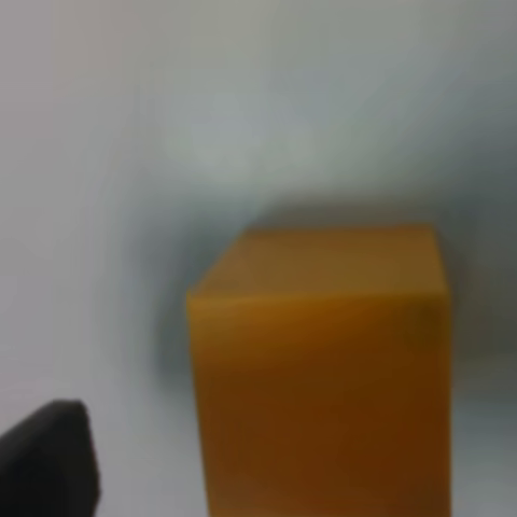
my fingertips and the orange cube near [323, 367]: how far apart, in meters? 0.028 meters
